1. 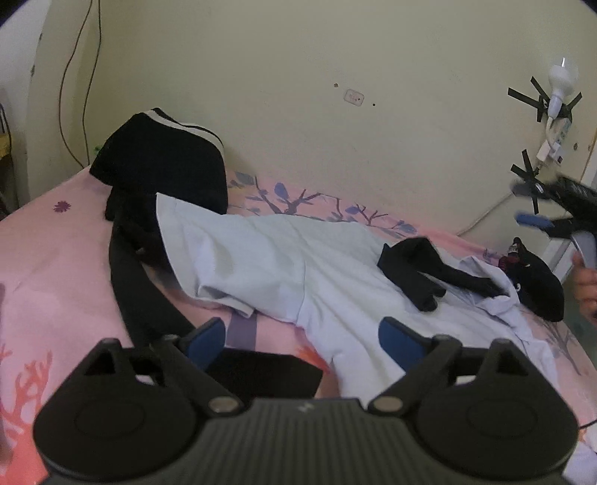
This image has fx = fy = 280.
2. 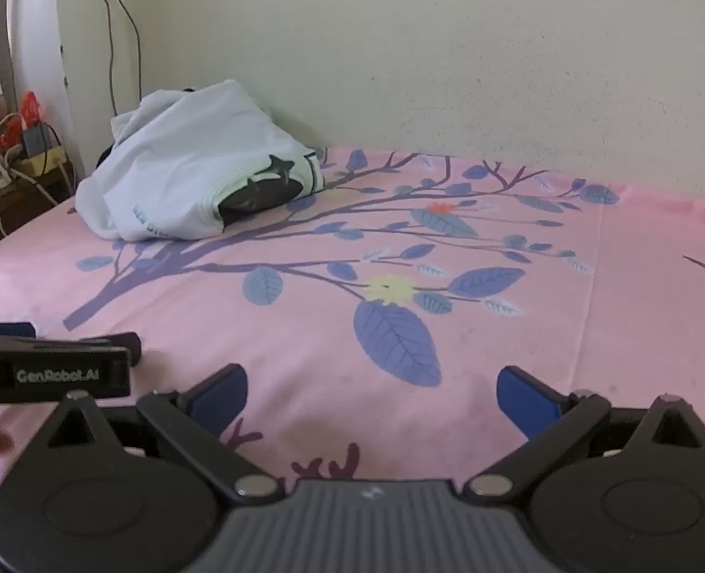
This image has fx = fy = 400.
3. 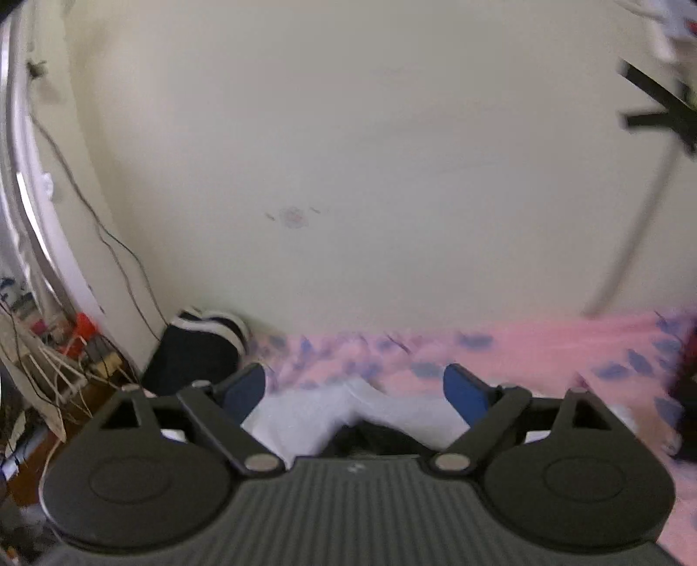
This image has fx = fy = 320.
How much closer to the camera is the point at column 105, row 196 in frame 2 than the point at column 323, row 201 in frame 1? 20.1 centimeters
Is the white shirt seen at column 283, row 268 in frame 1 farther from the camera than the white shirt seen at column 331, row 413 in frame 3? No
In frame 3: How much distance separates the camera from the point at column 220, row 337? Roughly 54.8 centimeters
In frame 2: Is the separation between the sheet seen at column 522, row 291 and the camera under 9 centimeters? No
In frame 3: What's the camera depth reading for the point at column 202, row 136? Roughly 43.4 centimeters
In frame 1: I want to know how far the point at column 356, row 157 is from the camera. Roughly 51.0 centimeters
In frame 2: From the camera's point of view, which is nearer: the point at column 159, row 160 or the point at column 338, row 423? The point at column 338, row 423
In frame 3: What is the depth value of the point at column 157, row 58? Roughly 38.0 centimeters
